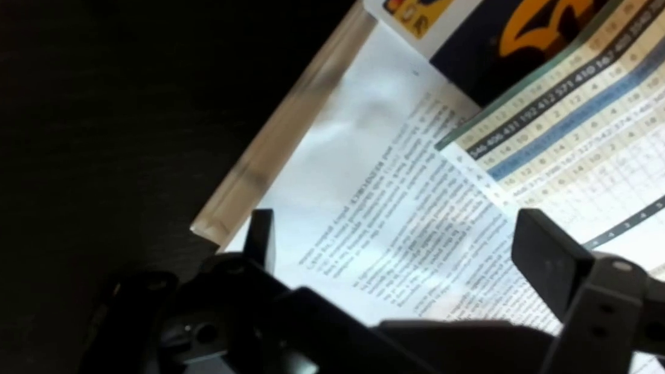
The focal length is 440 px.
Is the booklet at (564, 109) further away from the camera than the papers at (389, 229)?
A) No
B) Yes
A
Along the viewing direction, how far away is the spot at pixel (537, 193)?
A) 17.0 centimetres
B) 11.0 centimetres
A
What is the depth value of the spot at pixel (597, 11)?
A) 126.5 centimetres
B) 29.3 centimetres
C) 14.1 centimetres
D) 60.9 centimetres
C
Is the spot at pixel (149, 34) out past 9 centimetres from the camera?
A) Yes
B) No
A
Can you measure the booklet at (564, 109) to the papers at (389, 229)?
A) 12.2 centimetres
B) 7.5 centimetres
B
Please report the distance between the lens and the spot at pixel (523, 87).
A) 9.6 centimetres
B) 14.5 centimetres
B
